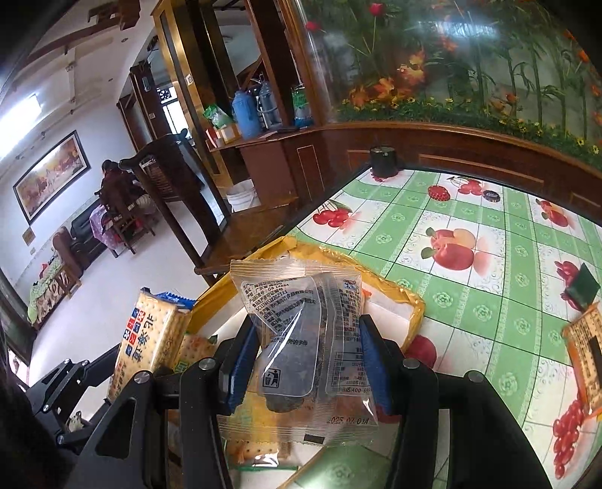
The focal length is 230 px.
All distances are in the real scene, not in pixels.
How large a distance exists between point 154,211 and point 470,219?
3.530 m

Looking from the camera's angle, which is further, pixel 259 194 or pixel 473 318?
pixel 259 194

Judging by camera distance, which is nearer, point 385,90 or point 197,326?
point 197,326

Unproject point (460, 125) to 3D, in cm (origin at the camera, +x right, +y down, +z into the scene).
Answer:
(71.5, -62.3, 76.8)

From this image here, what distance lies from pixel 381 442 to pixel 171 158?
1.026 m

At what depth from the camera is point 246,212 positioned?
1.113 meters

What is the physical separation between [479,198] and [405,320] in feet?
0.992

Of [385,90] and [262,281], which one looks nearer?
[262,281]

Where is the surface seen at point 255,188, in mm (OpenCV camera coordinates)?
(-391, -532, 1665)

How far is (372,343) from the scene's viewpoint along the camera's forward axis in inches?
3.56

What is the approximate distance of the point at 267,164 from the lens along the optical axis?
1403 millimetres

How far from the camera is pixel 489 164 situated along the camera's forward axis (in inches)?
29.77

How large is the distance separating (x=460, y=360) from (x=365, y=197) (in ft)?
1.048

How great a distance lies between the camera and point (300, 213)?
405 mm

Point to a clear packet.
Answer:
(301, 339)

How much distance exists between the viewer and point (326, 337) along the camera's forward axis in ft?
0.346

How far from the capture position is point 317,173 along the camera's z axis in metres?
1.375

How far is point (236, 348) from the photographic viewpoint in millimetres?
84
